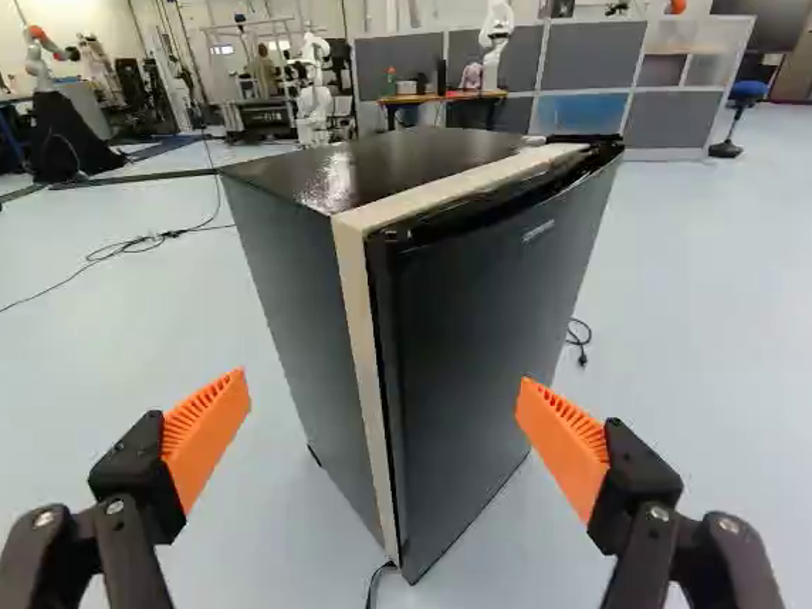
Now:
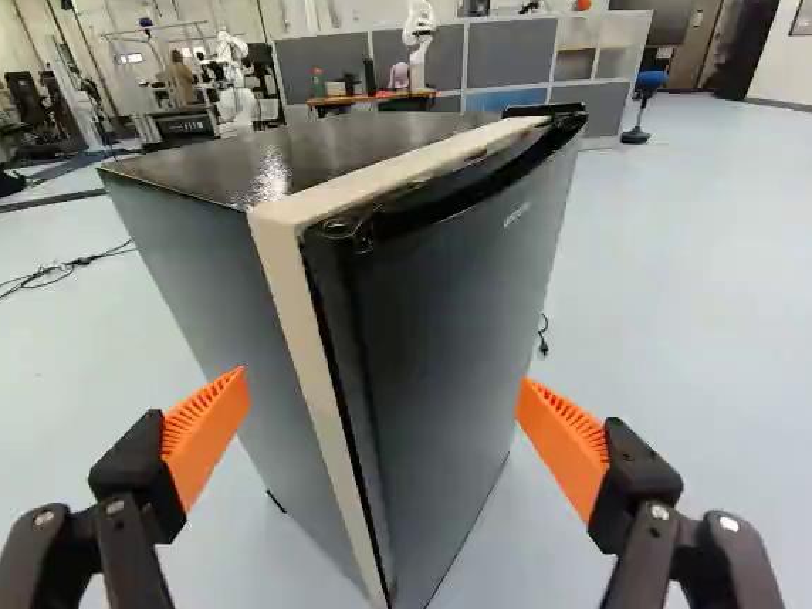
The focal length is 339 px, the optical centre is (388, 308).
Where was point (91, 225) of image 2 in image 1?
[180, 202]
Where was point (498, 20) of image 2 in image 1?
[582, 22]
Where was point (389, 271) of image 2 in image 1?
[424, 268]
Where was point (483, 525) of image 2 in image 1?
[495, 511]
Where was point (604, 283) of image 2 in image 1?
[660, 303]
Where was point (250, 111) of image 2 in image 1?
[326, 107]
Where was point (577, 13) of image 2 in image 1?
[669, 16]
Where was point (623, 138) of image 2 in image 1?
[711, 151]
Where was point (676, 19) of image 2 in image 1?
[786, 24]
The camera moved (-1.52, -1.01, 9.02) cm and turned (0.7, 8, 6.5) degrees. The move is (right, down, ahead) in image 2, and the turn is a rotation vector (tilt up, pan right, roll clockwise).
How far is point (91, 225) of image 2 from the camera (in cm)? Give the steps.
In image 1: (180, 202)
Lens distortion: small
Corrected for the turn = (180, 202) rotated by (-0.7, -8, -6.5) degrees = (97, 225)
Parallax in x = 97 − 91 = 6 px, too small to triangulate
Depth ≈ 275.8 cm
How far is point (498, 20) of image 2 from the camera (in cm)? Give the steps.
In image 1: (582, 22)
Lens distortion: small
Corrected for the turn = (582, 22) rotated by (-0.7, -8, -6.5) degrees = (492, 29)
Parallax in y = 29 − 20 = 9 px, too small to triangulate
Depth ≈ 299.1 cm
